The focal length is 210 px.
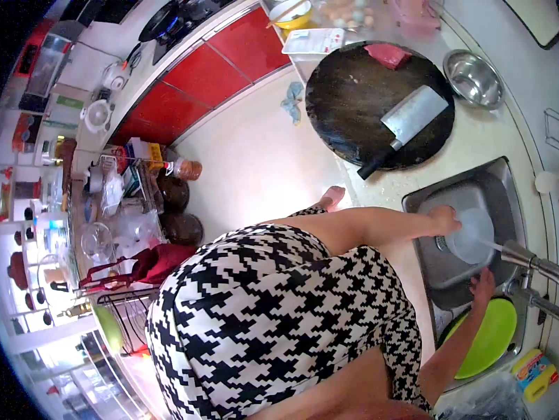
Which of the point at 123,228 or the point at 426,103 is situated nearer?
the point at 426,103

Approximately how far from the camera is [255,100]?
1.577 metres

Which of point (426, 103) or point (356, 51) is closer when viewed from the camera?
point (426, 103)

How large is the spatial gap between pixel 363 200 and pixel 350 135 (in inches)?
6.24

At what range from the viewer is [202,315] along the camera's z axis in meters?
0.103

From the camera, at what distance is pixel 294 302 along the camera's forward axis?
13.2cm

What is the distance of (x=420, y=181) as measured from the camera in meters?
0.420

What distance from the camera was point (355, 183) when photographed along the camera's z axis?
48.7 centimetres

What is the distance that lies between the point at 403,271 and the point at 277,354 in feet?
1.359

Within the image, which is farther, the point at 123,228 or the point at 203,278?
the point at 123,228

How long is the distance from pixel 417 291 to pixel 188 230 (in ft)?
4.941

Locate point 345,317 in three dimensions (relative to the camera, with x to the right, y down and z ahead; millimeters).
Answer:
(51, 87, 152)

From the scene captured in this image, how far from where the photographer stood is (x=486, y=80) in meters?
0.279

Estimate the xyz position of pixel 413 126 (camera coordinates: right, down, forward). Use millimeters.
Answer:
(292, -190, 383)

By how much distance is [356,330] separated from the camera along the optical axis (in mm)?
151

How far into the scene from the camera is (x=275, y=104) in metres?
1.560

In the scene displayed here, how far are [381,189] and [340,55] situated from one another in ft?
1.254

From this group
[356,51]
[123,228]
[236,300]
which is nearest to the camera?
[236,300]

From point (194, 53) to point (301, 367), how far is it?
50.93 inches

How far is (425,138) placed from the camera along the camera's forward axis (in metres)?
0.380

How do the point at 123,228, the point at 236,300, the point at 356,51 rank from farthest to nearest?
the point at 123,228 → the point at 356,51 → the point at 236,300

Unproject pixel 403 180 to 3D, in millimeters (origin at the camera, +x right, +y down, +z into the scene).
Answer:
(290, -71, 440)

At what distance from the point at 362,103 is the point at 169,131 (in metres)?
1.558
